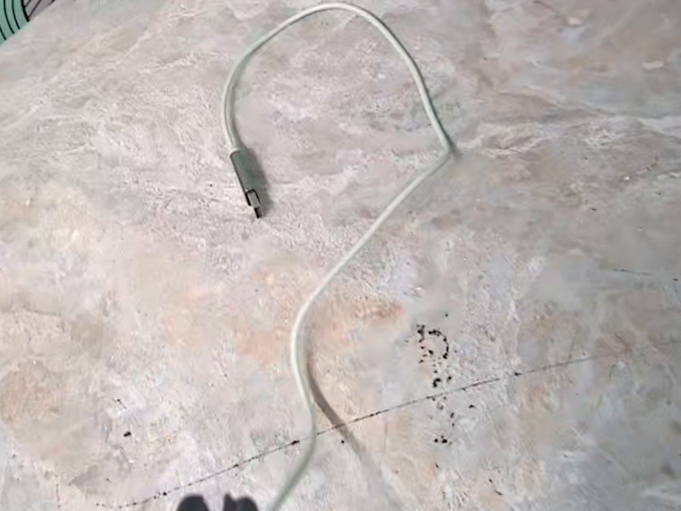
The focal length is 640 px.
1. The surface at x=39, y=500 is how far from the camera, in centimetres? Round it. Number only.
36
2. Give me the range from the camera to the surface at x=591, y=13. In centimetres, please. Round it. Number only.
44
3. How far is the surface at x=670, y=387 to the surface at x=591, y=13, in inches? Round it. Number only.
9
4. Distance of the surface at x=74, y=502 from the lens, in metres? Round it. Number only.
0.36
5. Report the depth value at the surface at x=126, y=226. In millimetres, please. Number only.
434
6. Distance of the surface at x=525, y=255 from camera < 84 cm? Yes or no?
Yes
